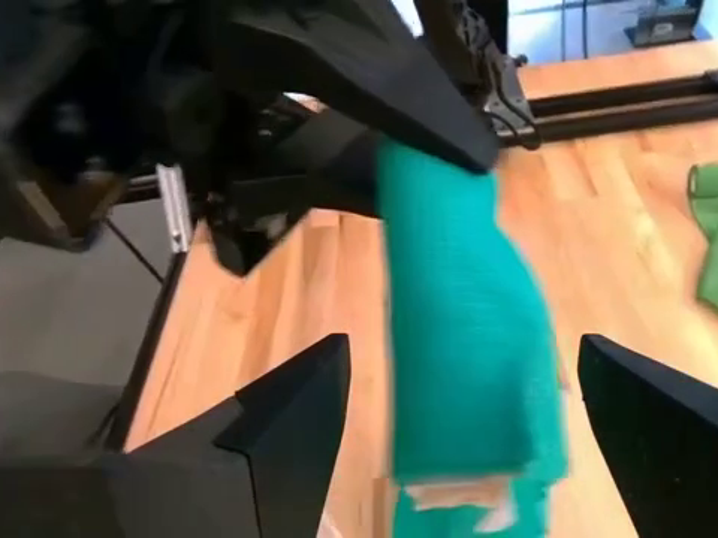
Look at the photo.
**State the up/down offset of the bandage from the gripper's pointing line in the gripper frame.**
0.4 in up

